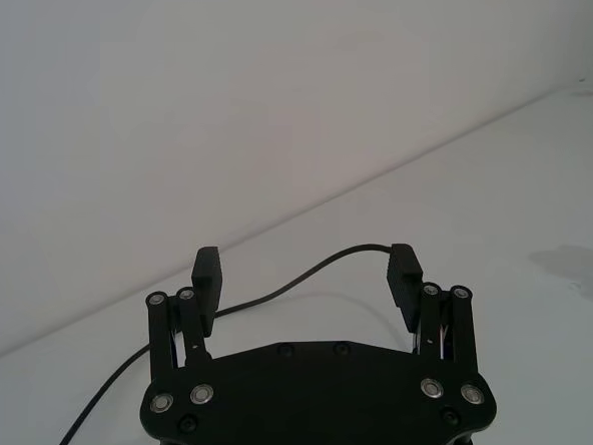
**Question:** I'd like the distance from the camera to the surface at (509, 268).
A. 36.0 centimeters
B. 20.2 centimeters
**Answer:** A

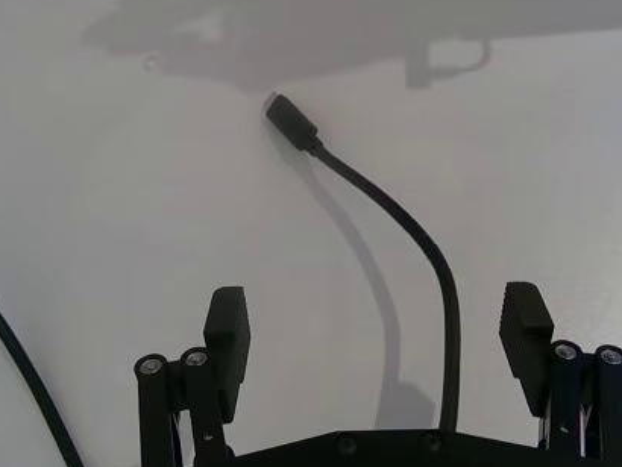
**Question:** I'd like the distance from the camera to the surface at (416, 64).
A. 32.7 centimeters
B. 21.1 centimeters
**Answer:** A

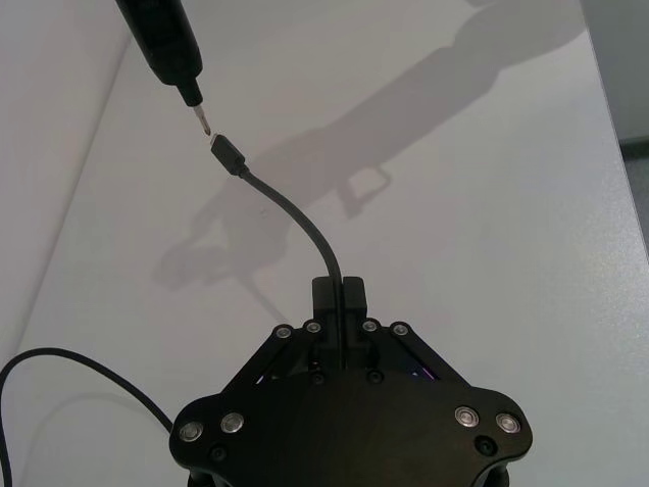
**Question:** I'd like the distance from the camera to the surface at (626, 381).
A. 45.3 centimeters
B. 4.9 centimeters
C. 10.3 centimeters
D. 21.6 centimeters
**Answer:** D

